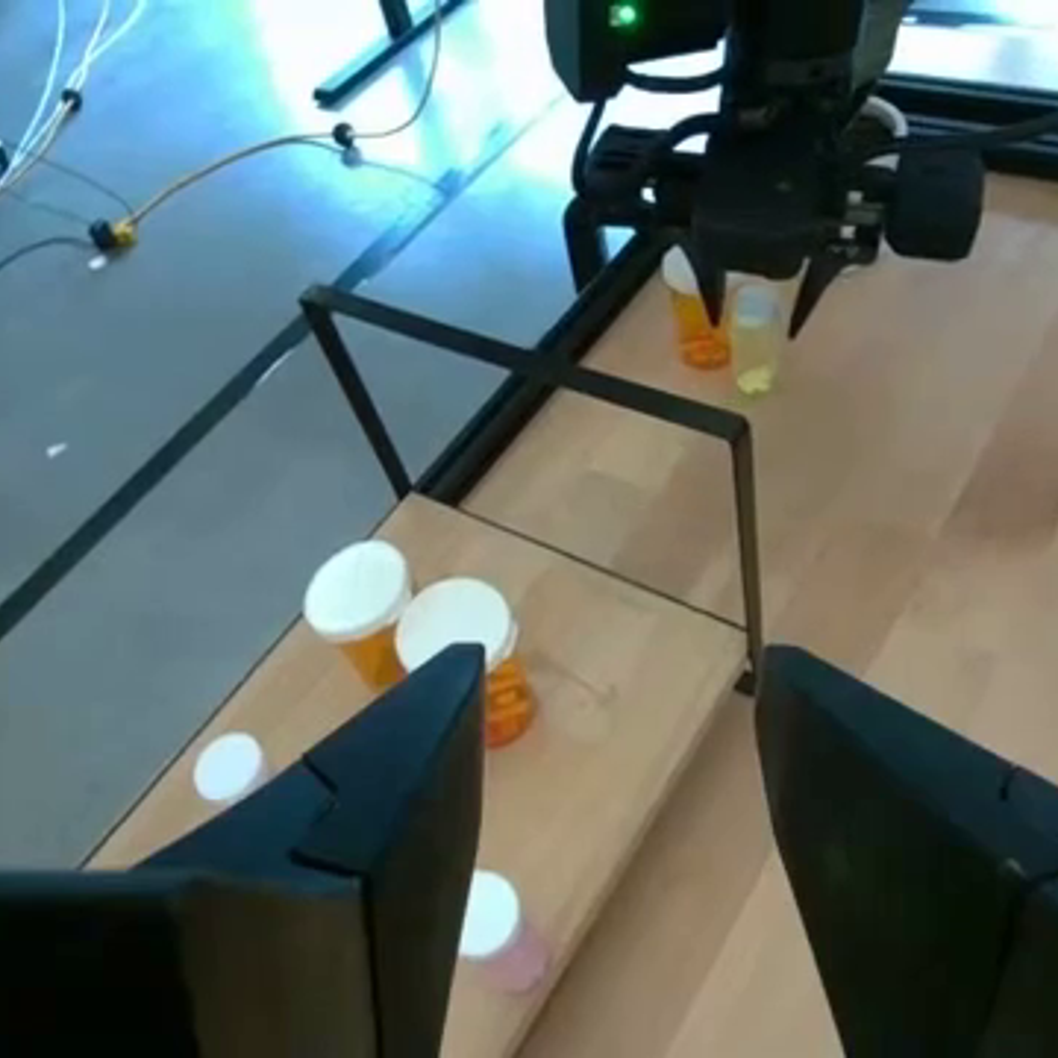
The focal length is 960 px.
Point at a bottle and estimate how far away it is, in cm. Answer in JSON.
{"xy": [756, 324], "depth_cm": 52.8}
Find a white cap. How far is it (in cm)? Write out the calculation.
Location: (354, 598)
Opposite edges: (307, 616), (407, 566)
Size in the image = sqrt((407 - 307)^2 + (616 - 566)^2) = 112 px
Physical size: about 4.4 cm
Distance from the camera = focal length * physical size / size in the image = 960 * 4.4 / 112 = 37.7 cm
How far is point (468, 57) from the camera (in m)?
2.83
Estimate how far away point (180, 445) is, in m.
1.97
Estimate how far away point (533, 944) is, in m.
0.33
